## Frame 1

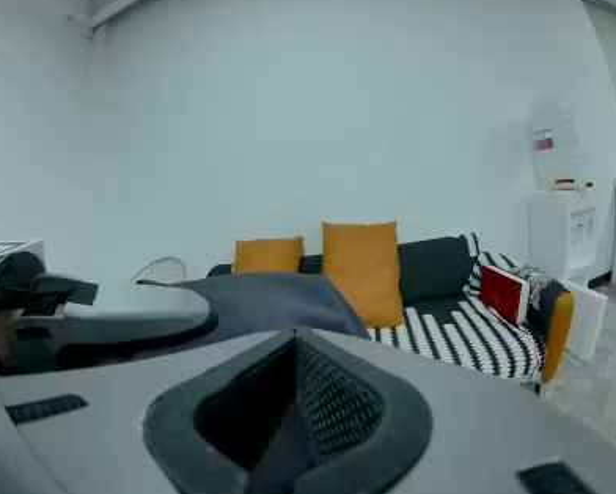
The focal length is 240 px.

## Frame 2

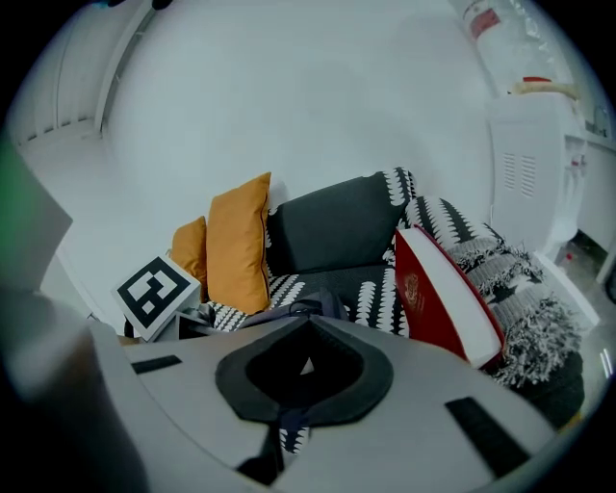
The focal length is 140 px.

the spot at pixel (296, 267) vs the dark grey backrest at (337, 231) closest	The dark grey backrest at (337, 231).
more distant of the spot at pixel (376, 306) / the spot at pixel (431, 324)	The spot at pixel (376, 306).
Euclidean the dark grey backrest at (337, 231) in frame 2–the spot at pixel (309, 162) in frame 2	282 millimetres.
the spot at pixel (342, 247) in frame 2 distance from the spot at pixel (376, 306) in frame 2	244 millimetres.
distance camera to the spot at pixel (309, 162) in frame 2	507 millimetres.
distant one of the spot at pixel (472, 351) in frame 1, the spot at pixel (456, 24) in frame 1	The spot at pixel (456, 24) in frame 1.
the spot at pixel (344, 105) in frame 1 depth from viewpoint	1163 millimetres.
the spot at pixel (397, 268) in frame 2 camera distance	313 millimetres.
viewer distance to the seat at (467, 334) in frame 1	837 millimetres.
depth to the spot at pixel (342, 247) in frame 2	531 millimetres.
